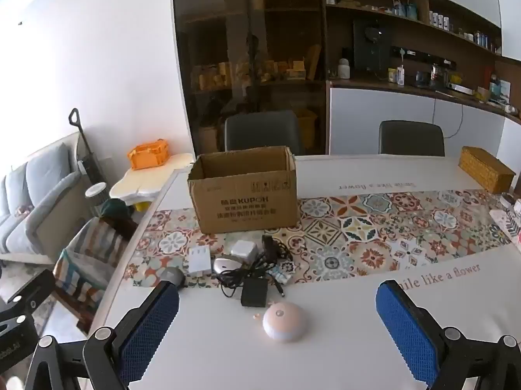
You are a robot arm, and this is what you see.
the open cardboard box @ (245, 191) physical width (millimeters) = 229
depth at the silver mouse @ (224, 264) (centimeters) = 45
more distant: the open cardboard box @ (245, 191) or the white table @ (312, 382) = open cardboard box
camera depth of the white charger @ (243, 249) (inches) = 19
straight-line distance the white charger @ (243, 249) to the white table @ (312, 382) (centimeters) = 29
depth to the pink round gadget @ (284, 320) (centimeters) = 34
